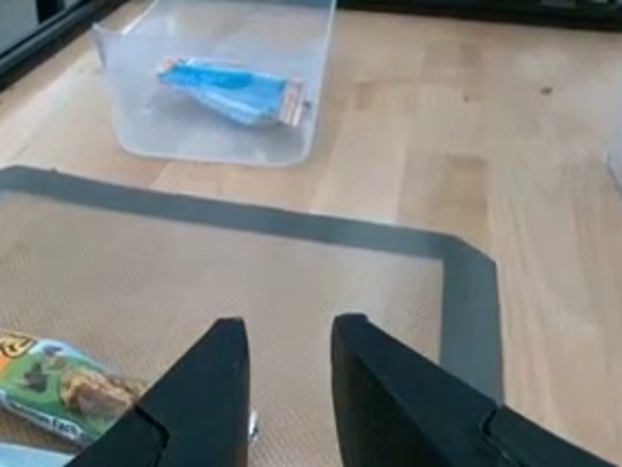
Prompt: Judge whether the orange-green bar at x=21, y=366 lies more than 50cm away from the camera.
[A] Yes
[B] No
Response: B

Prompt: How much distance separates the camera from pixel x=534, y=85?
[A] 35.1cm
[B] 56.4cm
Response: B

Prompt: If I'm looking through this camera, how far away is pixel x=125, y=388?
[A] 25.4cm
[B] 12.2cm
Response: A

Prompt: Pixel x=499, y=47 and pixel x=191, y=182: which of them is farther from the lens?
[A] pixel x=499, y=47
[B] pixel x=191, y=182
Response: A

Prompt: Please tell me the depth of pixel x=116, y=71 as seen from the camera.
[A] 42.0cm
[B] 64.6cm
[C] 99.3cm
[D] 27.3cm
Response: A

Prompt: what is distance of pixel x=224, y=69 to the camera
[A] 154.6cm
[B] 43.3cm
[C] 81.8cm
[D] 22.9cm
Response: B

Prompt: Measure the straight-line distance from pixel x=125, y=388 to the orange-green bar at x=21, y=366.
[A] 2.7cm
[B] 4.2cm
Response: B

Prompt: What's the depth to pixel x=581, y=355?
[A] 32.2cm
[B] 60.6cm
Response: A

